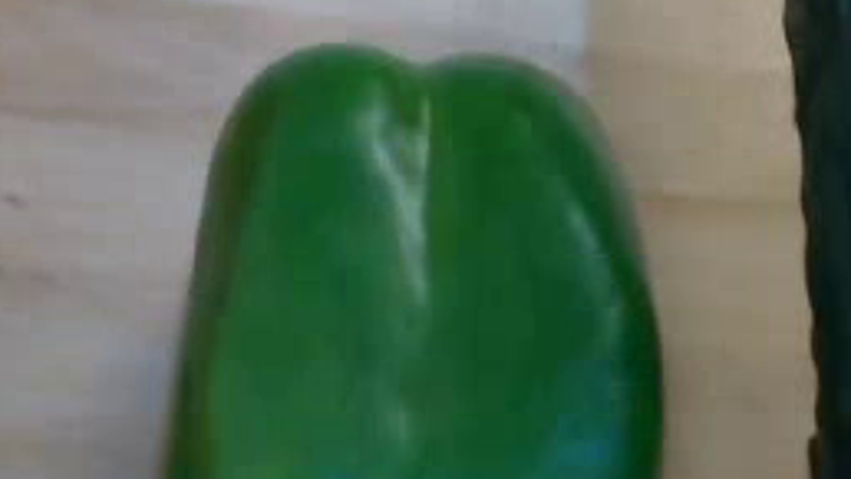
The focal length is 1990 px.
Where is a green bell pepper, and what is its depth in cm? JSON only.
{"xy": [417, 424], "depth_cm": 24.0}
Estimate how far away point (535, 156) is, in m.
0.26
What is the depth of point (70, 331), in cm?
30.3
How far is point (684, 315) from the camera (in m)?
0.31
